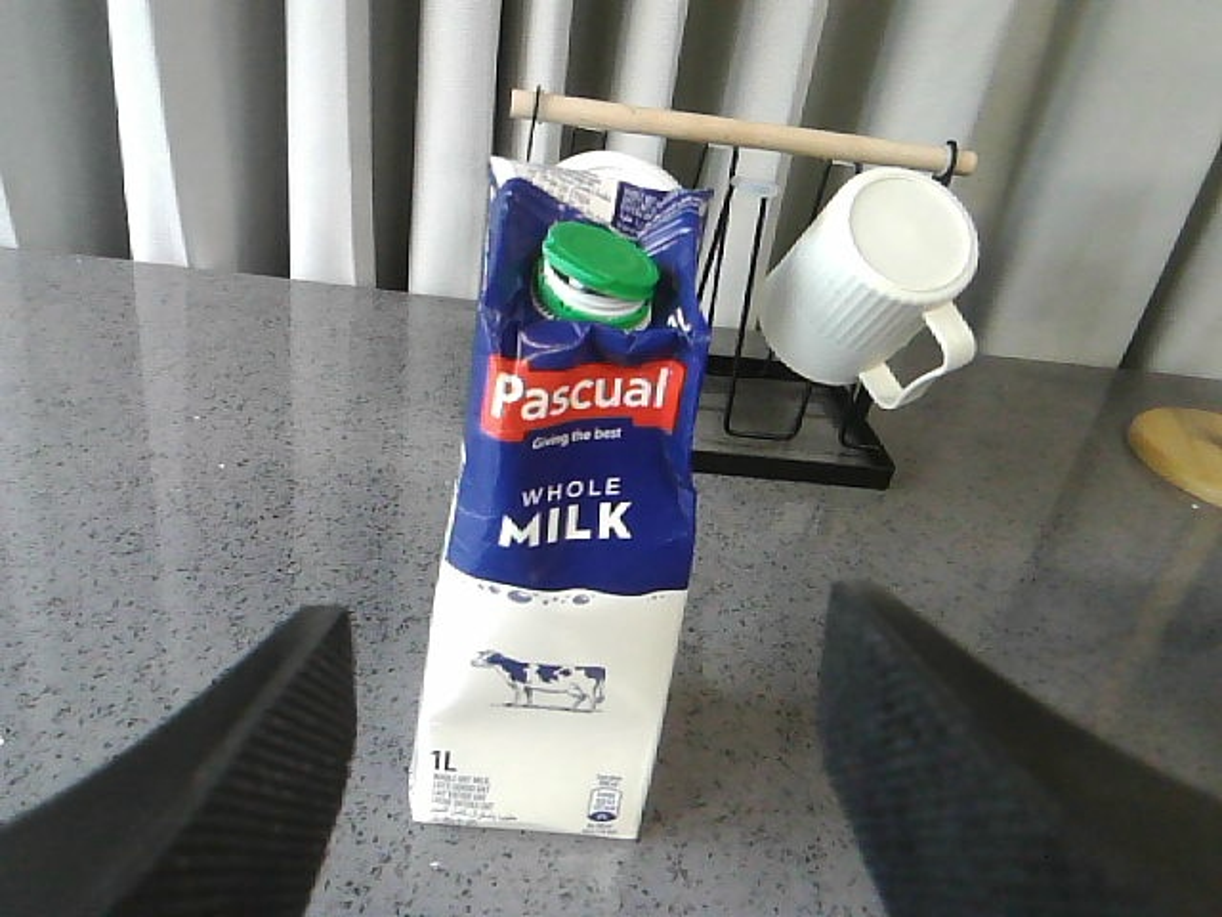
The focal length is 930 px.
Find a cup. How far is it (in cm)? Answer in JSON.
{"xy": [875, 272], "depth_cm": 43.4}
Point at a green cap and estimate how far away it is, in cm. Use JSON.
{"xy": [587, 253], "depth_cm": 22.9}
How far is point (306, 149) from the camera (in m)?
0.62
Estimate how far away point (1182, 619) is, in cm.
46.2
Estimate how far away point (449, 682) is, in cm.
26.9
